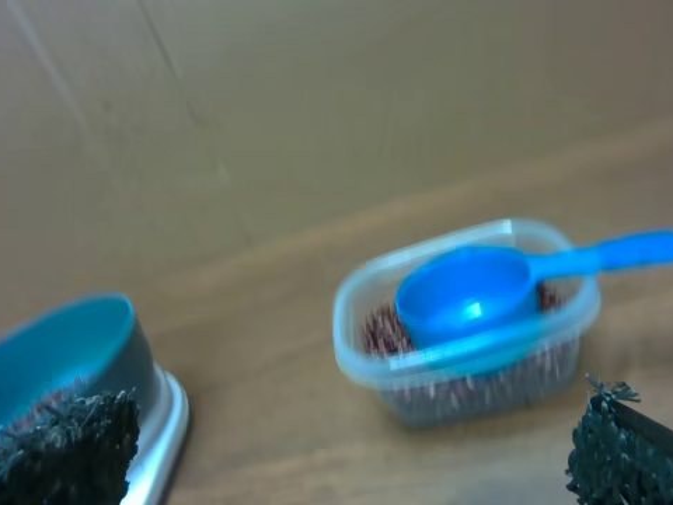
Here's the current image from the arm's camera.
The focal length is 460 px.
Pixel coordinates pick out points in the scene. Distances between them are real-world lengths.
distance from point (476,390) to point (516,309)	2.1 in
farther from camera (point (663,138) vs point (476,390))	point (663,138)
less depth (point (108,54) vs point (516,309))	point (516,309)
